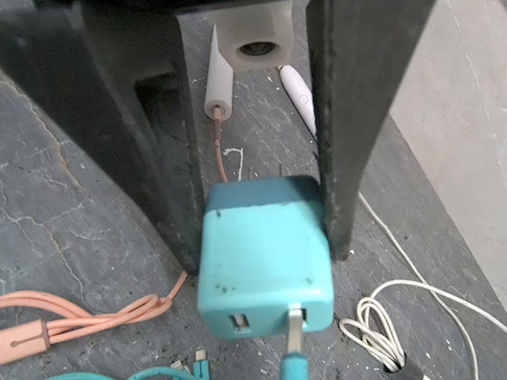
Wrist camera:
Relative to the camera, the teal adapter at column 267, row 255 sits at a depth of 0.10 meters.
Width-wise, the teal adapter at column 267, row 255 comes in at 0.04 meters.
